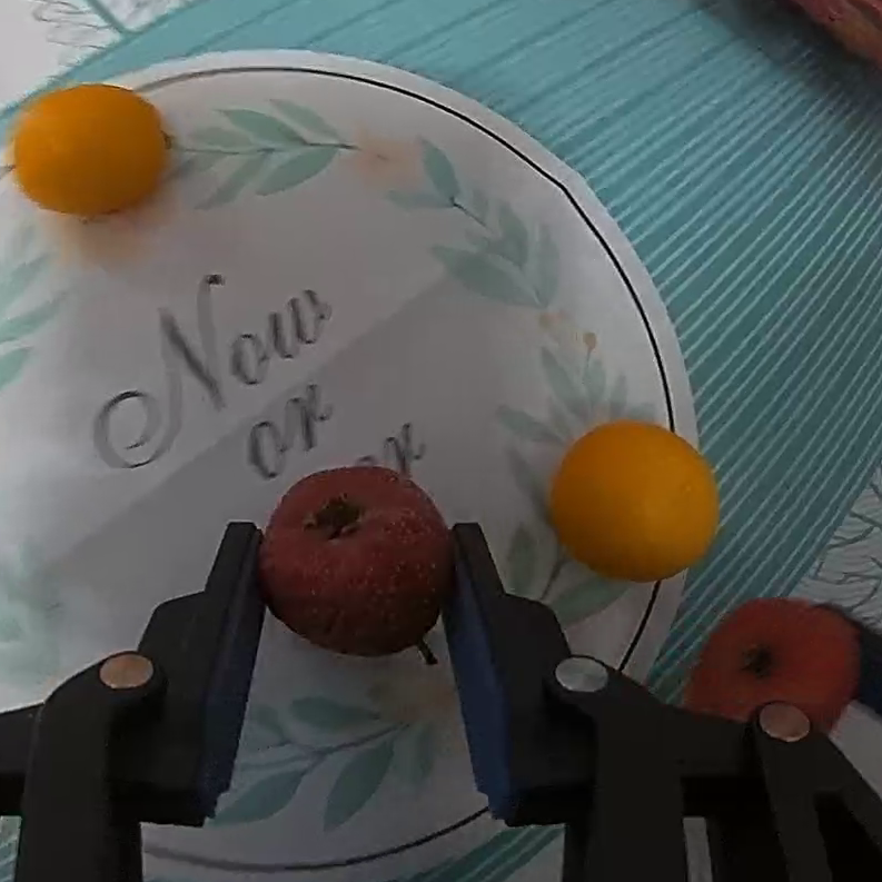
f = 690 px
In the real world, how wide is the small dark red fruit at (355,572)? Round it.
3 cm
I want to know how far the small dark red fruit at (355,572) is from the camera. Round it.
10 cm
